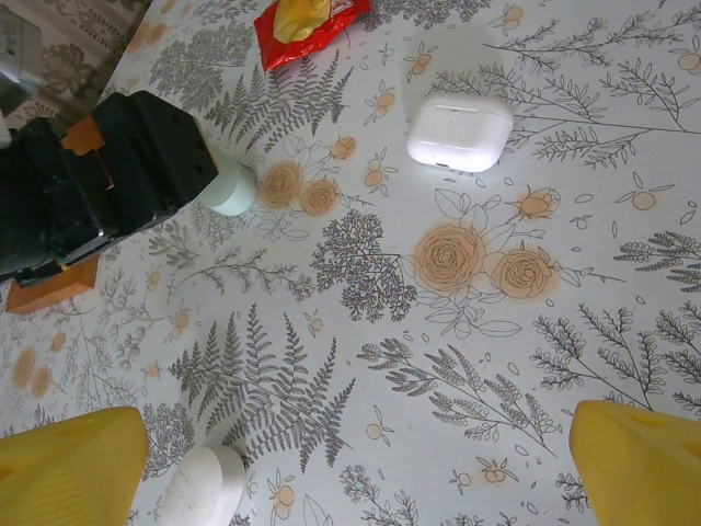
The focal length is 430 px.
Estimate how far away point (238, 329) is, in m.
0.30
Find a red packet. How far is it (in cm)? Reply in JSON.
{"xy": [306, 26], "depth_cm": 34.3}
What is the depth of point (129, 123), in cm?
20.9
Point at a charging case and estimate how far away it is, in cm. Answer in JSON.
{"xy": [460, 132], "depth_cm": 23.9}
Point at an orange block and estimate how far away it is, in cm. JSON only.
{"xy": [49, 290], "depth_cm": 40.8}
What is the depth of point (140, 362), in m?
0.34
